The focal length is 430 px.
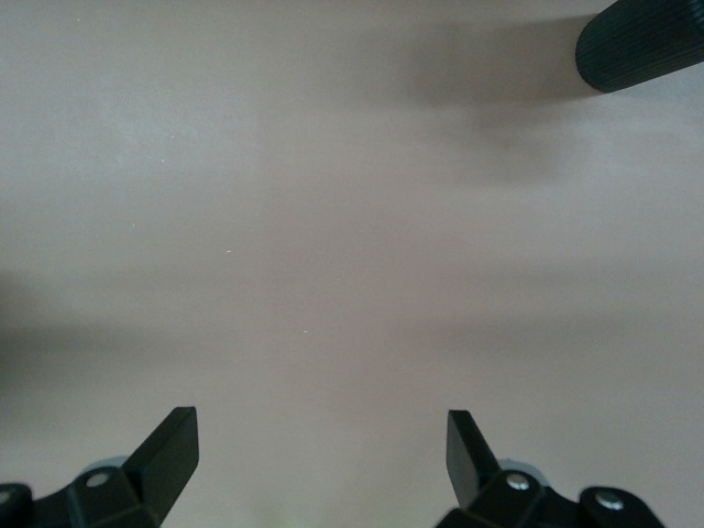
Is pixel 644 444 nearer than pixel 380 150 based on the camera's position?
No

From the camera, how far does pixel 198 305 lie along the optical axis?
1.943ft

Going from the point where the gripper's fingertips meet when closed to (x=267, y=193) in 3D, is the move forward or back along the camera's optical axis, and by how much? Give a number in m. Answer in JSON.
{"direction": "forward", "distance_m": 0.399}

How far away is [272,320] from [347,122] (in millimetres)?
286

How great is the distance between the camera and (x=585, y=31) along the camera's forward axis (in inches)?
20.27

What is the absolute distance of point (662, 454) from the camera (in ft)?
2.112

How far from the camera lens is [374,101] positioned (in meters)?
0.541

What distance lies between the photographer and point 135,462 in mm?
115

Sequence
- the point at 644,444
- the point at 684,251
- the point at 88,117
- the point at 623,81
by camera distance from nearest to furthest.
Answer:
the point at 623,81 → the point at 88,117 → the point at 684,251 → the point at 644,444

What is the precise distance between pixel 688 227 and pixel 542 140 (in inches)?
9.40

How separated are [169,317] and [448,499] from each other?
502 mm

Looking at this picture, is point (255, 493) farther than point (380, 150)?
Yes

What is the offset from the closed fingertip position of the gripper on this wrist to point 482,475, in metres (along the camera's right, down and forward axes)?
(0.045, -0.003, -0.051)

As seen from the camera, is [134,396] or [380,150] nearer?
[380,150]

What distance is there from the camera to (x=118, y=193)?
0.561 meters

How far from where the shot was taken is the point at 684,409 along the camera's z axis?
630 millimetres

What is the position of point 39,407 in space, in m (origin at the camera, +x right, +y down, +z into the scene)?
(-0.465, 0.209, 0.621)

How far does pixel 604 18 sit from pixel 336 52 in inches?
12.20

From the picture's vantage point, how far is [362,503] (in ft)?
2.157

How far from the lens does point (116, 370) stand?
0.610 meters

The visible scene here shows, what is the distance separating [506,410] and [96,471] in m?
0.609

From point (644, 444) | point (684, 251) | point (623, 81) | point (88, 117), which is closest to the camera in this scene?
point (623, 81)

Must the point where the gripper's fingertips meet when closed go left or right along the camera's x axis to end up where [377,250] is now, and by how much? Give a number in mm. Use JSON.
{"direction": "right", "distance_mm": 42}

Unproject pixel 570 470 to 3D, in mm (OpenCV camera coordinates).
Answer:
(331, 314, 648)

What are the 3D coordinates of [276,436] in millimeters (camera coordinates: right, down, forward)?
(-117, 254, 633)

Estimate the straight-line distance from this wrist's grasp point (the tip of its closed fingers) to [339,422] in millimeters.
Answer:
497

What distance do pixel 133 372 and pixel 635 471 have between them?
770 millimetres
